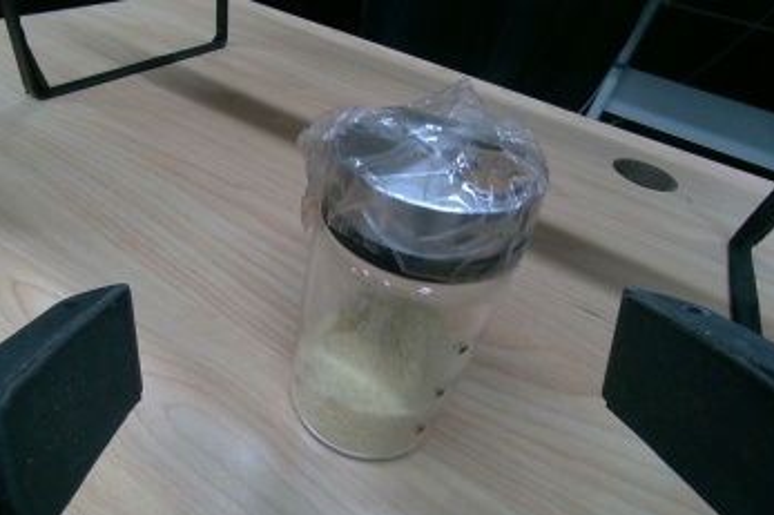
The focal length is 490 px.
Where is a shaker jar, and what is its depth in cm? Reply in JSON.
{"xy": [427, 177], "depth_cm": 11.1}
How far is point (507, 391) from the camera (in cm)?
20.4
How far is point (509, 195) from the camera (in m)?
0.108
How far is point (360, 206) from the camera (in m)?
0.112
